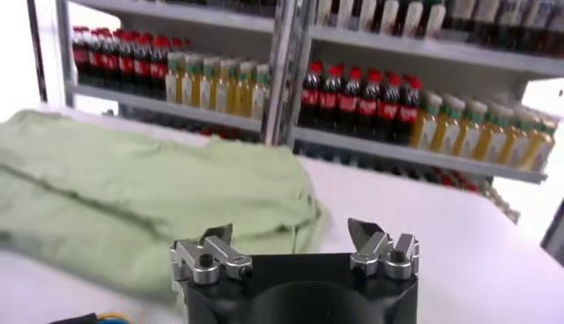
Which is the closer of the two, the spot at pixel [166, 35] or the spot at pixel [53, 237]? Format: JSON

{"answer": "spot at pixel [53, 237]"}

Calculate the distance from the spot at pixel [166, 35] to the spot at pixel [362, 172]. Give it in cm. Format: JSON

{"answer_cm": 125.5}

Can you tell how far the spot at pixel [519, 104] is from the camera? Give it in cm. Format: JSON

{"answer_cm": 109.9}

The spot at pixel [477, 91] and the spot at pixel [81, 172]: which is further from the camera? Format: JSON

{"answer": "spot at pixel [477, 91]"}

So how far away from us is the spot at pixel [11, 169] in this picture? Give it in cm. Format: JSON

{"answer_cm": 37.6}

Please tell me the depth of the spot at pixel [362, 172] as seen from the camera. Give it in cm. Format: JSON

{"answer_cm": 56.1}

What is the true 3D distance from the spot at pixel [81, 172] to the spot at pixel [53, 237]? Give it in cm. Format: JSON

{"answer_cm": 14.6}

